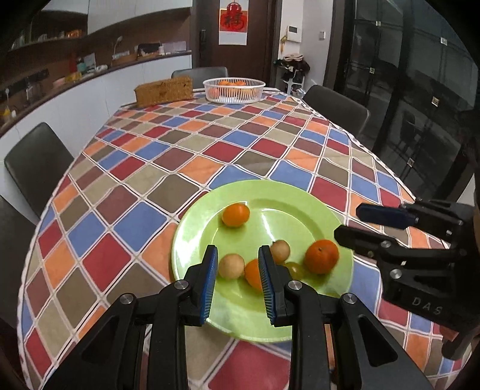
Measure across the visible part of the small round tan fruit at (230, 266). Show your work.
True size ≈ 2.8 cm
Endpoints: (229, 280), (233, 253)
Size in pixels = √((233 - 229)² + (280 - 253)²) = 27 px
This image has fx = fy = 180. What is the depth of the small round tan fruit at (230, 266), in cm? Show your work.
Depth = focal length · true size / size in pixels = 180 · 2.8 / 27 = 18.7 cm
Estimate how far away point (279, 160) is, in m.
0.36
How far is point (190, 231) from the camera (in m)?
0.22
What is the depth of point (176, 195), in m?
0.28
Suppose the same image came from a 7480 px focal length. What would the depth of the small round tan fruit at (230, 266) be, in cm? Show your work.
Depth = focal length · true size / size in pixels = 7480 · 2.8 / 27 = 775.7 cm
